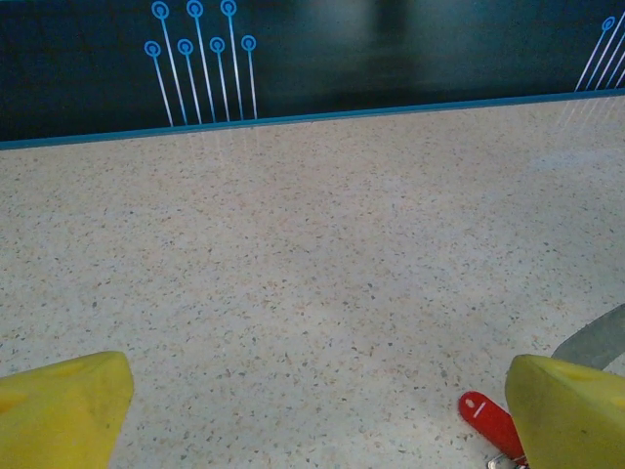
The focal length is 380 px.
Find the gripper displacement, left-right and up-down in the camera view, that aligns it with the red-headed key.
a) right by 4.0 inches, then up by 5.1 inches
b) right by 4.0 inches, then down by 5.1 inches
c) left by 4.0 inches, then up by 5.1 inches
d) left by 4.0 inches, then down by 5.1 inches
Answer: b
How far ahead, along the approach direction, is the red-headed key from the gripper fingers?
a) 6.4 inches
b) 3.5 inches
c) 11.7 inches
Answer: b
